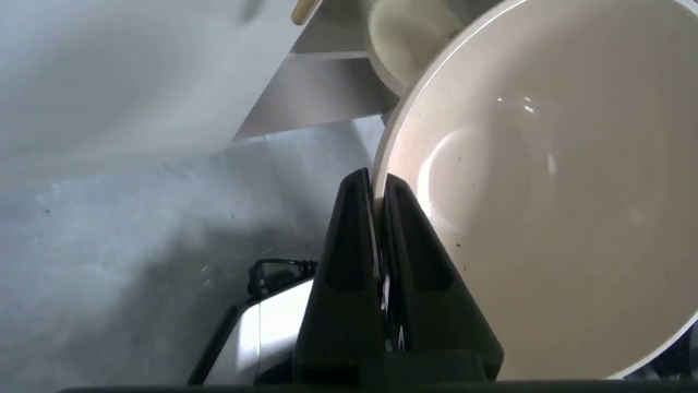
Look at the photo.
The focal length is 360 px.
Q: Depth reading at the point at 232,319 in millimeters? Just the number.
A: 524
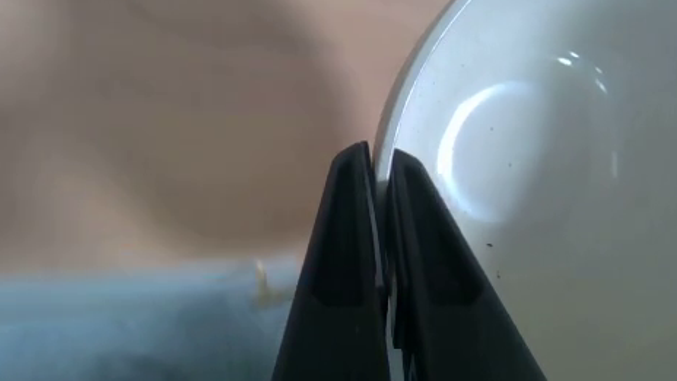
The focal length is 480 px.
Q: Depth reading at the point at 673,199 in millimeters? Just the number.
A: 160
